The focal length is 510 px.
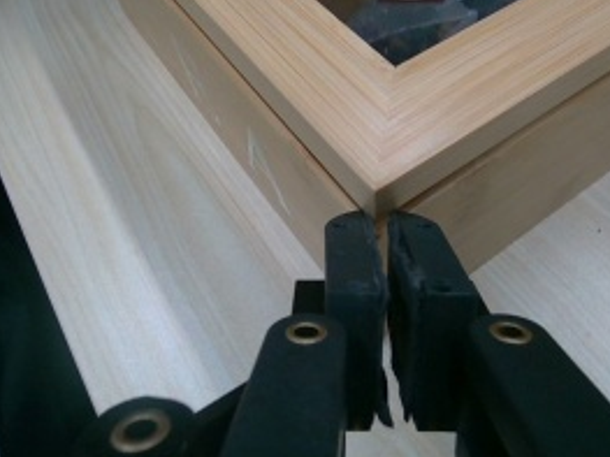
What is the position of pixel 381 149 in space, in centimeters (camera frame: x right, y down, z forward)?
(1.4, -1.4, 9.1)

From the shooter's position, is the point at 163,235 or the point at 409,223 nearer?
the point at 409,223

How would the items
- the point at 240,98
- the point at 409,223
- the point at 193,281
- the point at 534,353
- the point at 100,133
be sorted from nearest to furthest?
the point at 534,353 < the point at 409,223 < the point at 240,98 < the point at 193,281 < the point at 100,133

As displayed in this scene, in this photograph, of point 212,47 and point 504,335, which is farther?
point 212,47

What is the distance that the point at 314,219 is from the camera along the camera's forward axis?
0.508ft

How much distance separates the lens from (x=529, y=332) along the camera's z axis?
0.068 m

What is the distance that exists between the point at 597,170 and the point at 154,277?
17.2cm

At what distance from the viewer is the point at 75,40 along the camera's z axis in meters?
0.274

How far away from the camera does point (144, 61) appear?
0.850 ft

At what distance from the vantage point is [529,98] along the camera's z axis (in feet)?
0.326

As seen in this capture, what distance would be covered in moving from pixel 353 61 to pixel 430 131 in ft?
0.079

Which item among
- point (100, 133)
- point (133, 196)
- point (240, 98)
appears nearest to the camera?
point (240, 98)

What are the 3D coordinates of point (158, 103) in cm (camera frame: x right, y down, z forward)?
(-6.9, -6.0, 24.3)

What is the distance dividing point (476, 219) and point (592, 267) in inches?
2.68

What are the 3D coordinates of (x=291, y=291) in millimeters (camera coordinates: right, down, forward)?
(-5, 23, 186)

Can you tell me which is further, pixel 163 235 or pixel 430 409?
pixel 163 235

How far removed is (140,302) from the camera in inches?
7.56

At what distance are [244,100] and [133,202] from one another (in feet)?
0.295

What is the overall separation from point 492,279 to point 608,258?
0.043m

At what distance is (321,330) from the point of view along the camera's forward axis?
69 millimetres

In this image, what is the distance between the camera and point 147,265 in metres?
0.199

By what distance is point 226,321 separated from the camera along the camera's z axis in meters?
0.184

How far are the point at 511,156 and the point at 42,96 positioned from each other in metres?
0.233
